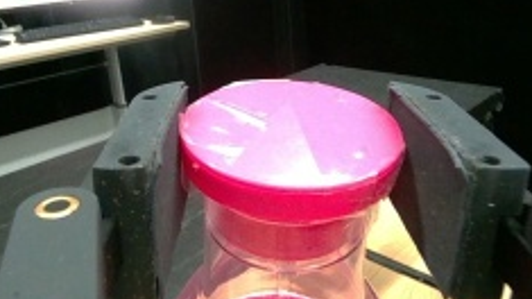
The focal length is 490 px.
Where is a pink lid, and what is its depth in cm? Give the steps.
Location: (293, 146)
Edges: (183, 142), (399, 161)
Size in the image = √((399 − 183)² + (161 − 142)²) = 217 px
Real size ≈ 3.6 cm
Distance from the camera = focal length × real size ÷ size in the image = 490 × 3.6 ÷ 217 = 8.1 cm
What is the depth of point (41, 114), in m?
1.978
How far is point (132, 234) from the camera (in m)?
0.074
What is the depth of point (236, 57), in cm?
156.6
